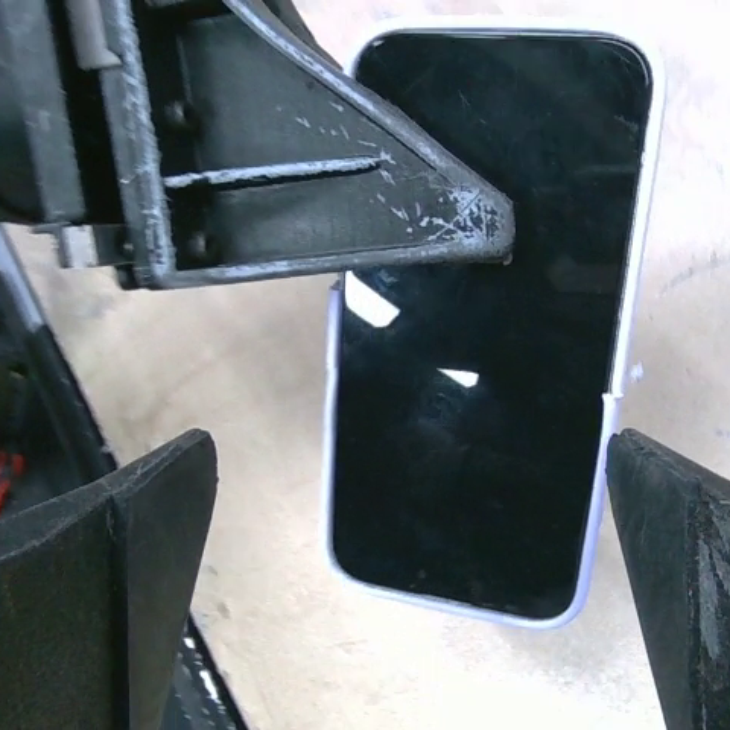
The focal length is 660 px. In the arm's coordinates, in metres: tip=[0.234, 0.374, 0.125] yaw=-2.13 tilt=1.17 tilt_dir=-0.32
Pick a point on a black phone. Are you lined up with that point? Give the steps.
Black phone: pixel (475, 345)
Going straight down, the gripper lands at: (460, 452)
Offset right in the picture ≈ 0.009 m
Offset up in the picture ≈ 0.026 m
Picture right, in the arm's axes = (cos(yaw), sin(yaw)) = (cos(-2.13), sin(-2.13)) = (-0.531, -0.848)
Picture up, in the arm's axes = (-sin(yaw), cos(yaw)) = (0.848, -0.531)
Move = offset right * picture right + offset up * picture up = 0.009 * (-0.531, -0.848) + 0.026 * (0.848, -0.531) = (0.017, -0.021) m
Goal = tip + move = (0.234, 0.374) + (0.017, -0.021) = (0.251, 0.353) m
Length of the move = sqrt(0.017^2 + (-0.021)^2) = 0.027 m
Lined up (within 0.02 m)? 0.027 >= 0.02, so no
